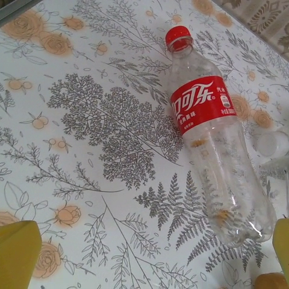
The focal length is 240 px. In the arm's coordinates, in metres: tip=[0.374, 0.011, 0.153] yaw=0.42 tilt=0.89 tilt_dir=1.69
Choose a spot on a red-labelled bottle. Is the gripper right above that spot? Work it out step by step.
Red-labelled bottle: at (210, 156)
Going straight down, the gripper lands at: (103, 236)
Offset right in the image ≈ 0.090 m
Offset up in the image ≈ 0.071 m
Image right, in the arm's axes = (cos(yaw), sin(yaw)) = (cos(0.42), sin(0.42)) = (0.913, 0.408)
Image up, in the arm's axes = (-sin(yaw), cos(yaw)) = (-0.408, 0.913)
Move = offset right × image right + offset up × image up = 0.090 × (0.913, 0.408) + 0.071 × (-0.408, 0.913) = (0.053, 0.102) m
New position = tip + move = (0.374, 0.011) + (0.053, 0.102) = (0.427, 0.113) m
Distance to move = √(0.053² + 0.102²) = 0.115 m
Lined up (within 0.02 m)? 0.115 ≥ 0.02, so no
